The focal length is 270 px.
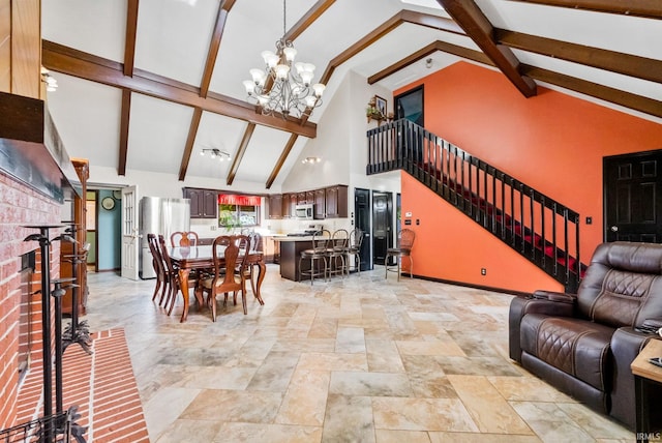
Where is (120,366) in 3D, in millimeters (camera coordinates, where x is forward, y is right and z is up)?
(2191, -1739, -1200)

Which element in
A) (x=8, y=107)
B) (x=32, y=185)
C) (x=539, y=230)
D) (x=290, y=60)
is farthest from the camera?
(x=539, y=230)

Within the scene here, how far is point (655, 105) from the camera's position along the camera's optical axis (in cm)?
331

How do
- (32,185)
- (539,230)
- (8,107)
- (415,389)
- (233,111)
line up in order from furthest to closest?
(233,111) > (539,230) > (415,389) > (32,185) > (8,107)

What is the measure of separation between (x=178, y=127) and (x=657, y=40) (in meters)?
7.36

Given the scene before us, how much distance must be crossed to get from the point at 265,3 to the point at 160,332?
5.26m

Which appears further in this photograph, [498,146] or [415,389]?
[498,146]

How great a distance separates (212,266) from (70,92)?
4.48 meters

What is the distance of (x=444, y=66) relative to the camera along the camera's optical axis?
6062 millimetres

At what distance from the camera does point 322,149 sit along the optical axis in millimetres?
7426

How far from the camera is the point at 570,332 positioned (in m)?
1.79

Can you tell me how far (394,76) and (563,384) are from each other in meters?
6.98

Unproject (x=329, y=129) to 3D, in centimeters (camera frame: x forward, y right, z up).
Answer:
(720, -4, 248)

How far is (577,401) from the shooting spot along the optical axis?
172 cm

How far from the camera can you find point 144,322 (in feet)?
10.5

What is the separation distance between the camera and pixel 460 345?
2.55 meters

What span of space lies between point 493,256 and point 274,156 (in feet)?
19.9

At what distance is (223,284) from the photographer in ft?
11.2

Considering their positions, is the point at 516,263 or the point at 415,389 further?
the point at 516,263

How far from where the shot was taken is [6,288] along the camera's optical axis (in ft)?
4.15

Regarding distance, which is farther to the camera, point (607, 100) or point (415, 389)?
point (607, 100)

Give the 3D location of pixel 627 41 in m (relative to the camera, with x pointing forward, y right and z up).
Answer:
(2.56, 2.86, 1.73)

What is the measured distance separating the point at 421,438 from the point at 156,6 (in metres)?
6.27
